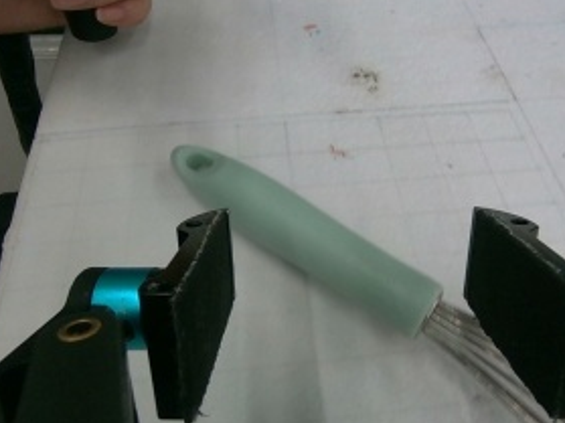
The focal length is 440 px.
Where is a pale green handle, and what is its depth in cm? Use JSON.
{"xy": [278, 219], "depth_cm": 17.2}
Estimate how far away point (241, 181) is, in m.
0.181
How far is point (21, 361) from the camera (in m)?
0.066
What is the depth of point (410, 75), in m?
0.242
